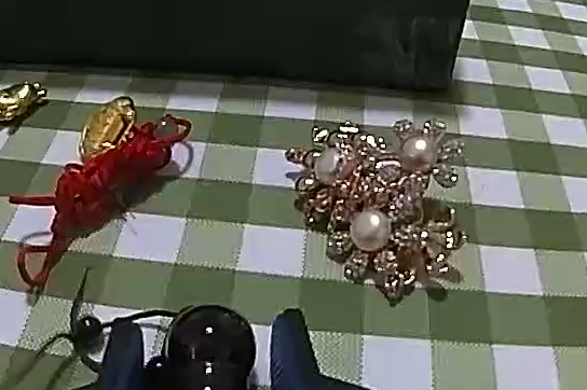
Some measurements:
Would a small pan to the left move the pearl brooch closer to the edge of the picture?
yes
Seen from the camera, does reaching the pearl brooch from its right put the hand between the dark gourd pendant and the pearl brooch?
no
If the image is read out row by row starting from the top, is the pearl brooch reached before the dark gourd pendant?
yes
